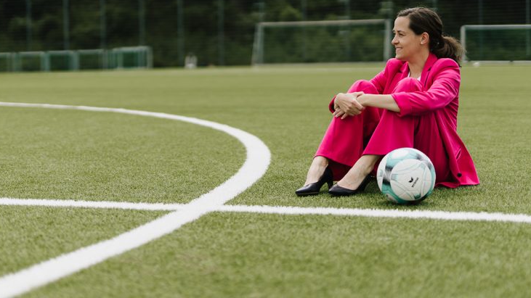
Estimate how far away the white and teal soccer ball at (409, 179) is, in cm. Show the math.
Opposite edges: (376, 175), (435, 175)
Actual span ≈ 25.8 cm
Span in pixels = 435 - 376 = 59 px
Focal length ≈ 720 px
Depth = focal length · actual span / span in pixels = 720 · 25.8 / 59 = 314.8 cm
